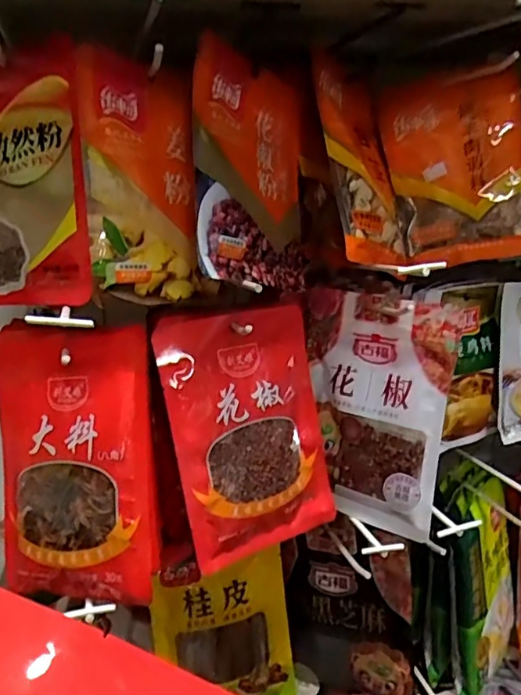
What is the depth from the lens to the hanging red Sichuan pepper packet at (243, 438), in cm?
47.7
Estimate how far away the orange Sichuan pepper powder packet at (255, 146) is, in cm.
44.8
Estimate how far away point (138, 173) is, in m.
0.41
